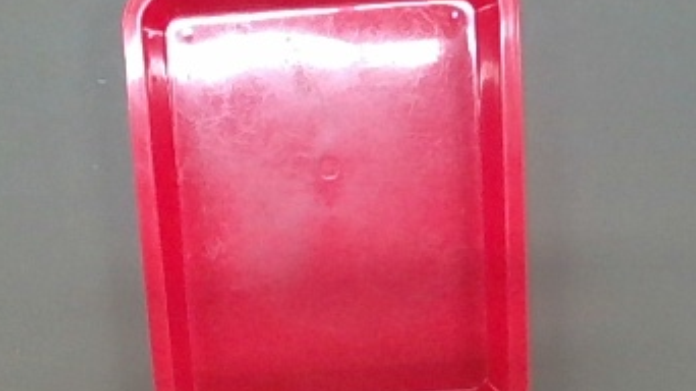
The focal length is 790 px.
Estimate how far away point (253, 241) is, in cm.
57.1
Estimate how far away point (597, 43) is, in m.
0.551
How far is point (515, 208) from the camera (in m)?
0.546
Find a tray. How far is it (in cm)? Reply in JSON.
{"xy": [324, 108], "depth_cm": 55.9}
